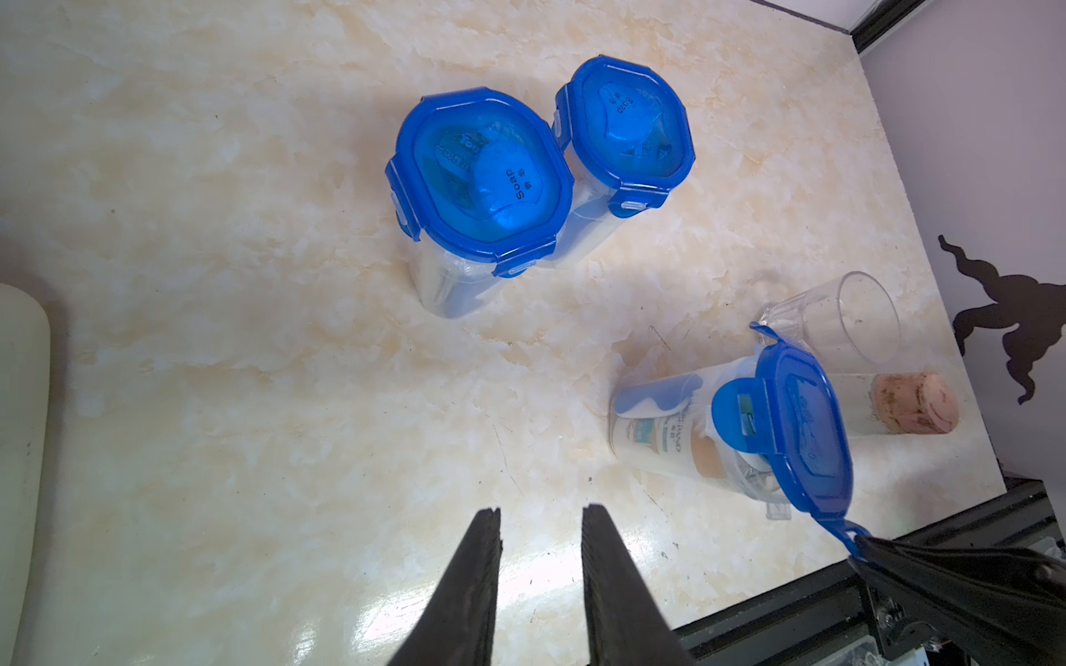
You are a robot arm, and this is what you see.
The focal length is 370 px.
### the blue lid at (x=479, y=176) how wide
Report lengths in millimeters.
84 millimeters, roughly.

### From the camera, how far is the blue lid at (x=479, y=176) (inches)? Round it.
The depth is 7 inches.

